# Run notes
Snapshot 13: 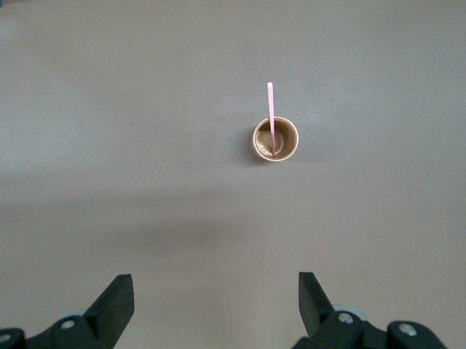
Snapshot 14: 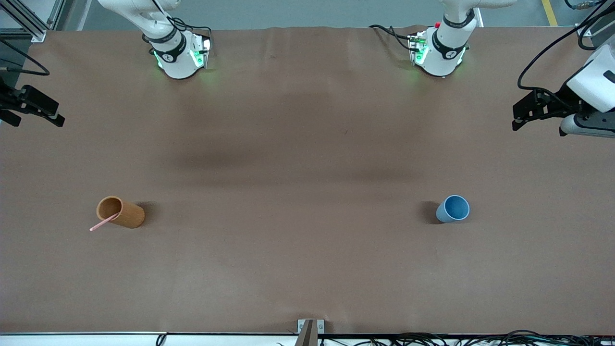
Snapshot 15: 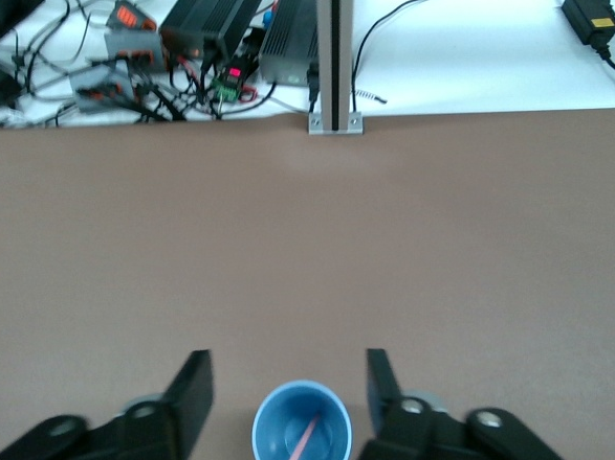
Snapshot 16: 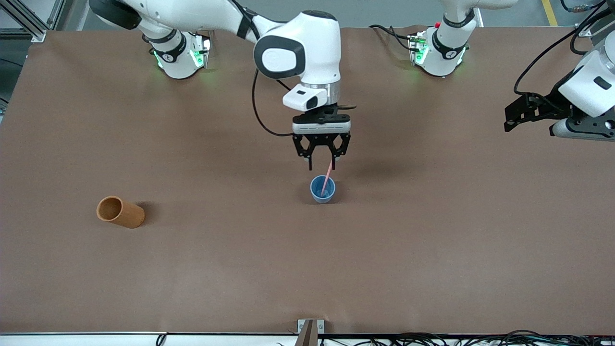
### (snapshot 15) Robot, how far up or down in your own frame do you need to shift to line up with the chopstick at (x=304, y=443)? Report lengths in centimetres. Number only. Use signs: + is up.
-16.7

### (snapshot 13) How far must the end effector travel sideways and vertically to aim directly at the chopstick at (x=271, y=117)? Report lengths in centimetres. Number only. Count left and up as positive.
-8.0, 12.4

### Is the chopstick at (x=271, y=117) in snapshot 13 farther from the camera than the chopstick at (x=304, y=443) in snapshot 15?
yes

